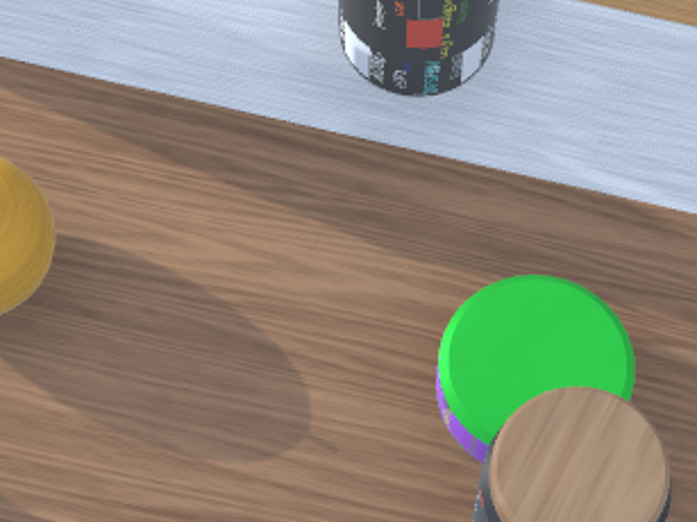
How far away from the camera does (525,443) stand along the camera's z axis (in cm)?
76.9

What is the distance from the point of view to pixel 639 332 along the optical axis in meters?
0.938

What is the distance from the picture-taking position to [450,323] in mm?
906

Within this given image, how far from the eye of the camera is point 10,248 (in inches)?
35.13
